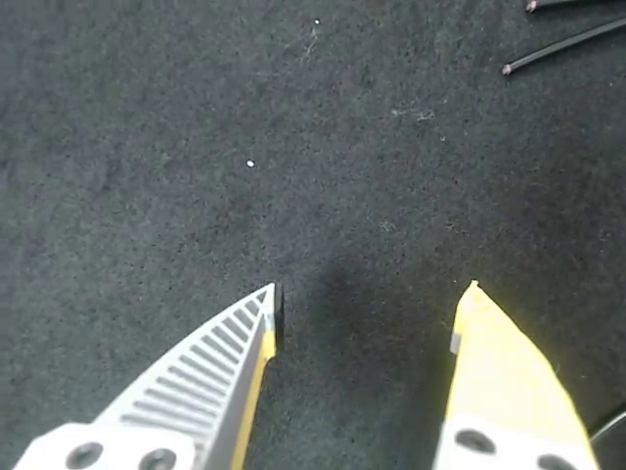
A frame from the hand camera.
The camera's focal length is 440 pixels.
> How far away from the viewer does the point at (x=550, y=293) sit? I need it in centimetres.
15
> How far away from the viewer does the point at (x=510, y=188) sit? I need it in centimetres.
15
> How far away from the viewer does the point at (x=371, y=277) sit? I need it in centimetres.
15
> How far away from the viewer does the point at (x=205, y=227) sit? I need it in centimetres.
15
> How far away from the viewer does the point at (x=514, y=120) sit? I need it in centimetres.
15
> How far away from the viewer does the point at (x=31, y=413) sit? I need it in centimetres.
15
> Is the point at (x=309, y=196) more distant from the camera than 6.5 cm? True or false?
True
